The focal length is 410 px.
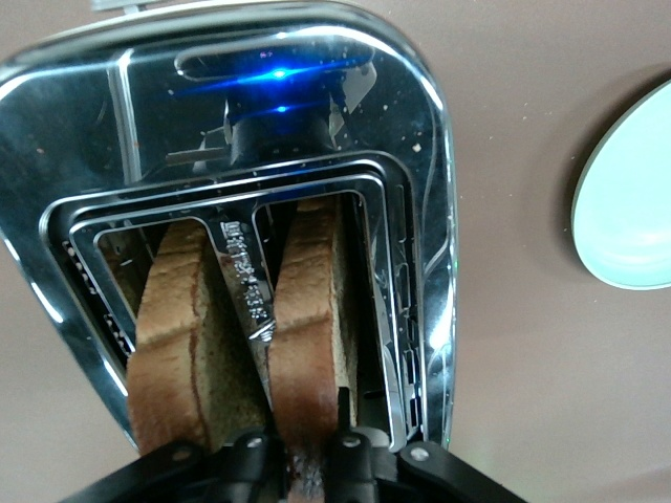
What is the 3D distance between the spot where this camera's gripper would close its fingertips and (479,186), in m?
0.243

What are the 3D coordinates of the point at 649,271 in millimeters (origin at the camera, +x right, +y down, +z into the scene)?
(295, 15, 382)

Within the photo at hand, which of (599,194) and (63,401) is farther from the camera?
(63,401)

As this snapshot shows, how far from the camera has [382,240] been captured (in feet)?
0.464

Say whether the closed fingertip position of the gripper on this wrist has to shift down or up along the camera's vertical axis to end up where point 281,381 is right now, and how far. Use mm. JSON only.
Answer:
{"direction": "up", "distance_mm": 26}

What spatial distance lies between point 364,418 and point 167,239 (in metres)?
0.123

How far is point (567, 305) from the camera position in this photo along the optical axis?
41.1cm

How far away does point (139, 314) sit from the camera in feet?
0.429

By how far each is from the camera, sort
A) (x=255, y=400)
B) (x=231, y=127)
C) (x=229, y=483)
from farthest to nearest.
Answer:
(x=255, y=400) → (x=231, y=127) → (x=229, y=483)

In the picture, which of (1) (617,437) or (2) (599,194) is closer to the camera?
(2) (599,194)

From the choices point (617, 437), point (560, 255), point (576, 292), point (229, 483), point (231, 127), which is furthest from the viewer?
point (617, 437)

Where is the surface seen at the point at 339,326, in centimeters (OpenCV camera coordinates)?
(0.0, 2.5, 14.2)

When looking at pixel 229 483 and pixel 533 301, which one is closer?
pixel 229 483

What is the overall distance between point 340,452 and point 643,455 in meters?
0.662

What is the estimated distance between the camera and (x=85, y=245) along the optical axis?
13.1 cm

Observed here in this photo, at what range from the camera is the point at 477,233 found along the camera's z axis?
35.7 centimetres

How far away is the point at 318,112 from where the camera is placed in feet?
0.377

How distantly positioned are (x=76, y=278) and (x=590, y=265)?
0.386 metres

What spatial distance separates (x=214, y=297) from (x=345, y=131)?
0.073m

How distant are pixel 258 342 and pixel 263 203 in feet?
0.180

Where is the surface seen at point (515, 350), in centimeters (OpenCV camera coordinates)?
(19.1, 10.3, 43.8)

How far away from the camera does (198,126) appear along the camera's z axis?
11.4cm

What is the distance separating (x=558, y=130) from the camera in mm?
316

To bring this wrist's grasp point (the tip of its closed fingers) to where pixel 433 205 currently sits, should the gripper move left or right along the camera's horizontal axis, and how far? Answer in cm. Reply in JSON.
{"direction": "right", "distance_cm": 4.2}

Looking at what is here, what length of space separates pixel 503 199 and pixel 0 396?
1.688ft

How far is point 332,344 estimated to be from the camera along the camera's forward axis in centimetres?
12.0

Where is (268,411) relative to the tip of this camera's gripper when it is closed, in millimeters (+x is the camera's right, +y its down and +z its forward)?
(-20, 6, 13)
